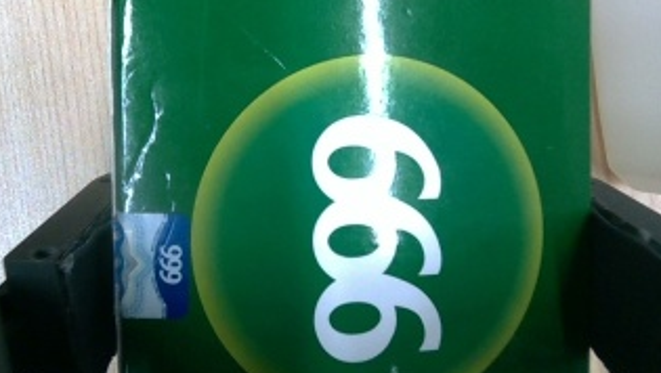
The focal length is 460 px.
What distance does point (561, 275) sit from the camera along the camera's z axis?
0.069 meters

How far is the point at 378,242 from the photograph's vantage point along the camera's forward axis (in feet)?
0.202

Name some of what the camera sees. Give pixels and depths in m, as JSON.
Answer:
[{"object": "glossy green box", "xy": [353, 195], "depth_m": 0.061}]

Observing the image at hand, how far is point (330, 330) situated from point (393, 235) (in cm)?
1.5

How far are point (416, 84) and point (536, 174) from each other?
0.071 feet

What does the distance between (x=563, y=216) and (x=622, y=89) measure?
0.110 meters

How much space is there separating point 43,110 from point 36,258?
0.086 m

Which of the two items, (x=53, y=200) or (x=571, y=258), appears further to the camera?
(x=53, y=200)

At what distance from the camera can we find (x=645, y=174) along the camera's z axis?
0.151m

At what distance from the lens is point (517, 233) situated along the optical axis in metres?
0.066

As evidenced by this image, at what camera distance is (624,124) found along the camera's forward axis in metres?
0.154

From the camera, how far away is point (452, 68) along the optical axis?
0.061m

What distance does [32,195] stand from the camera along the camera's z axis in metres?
0.129

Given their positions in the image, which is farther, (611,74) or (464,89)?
(611,74)

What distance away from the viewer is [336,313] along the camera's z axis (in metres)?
0.062

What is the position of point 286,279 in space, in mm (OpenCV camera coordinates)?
(-6, 12, 61)

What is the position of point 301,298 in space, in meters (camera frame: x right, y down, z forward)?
(-0.004, 0.015, 0.061)

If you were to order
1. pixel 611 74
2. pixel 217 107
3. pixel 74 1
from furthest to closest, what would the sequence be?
pixel 611 74
pixel 74 1
pixel 217 107
